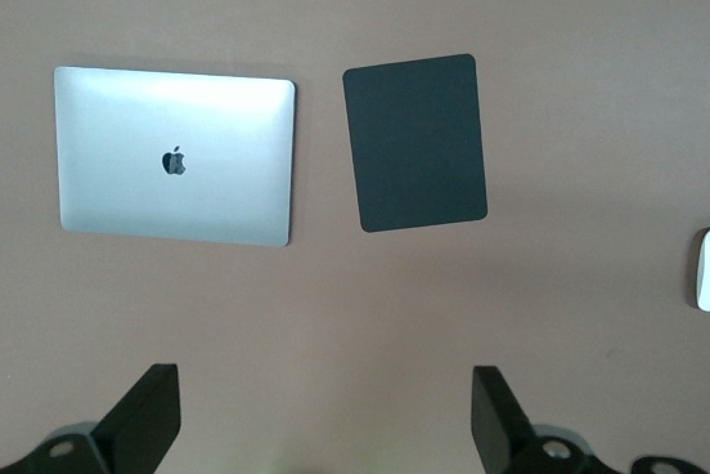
> What distance separates the silver laptop from the camera? (in m)
0.635
> Let me know whether the silver laptop exceeds 0.3 metres in width. Reply YES or NO.
NO
> Sanity check: how long is the silver laptop really? (in m)
0.305
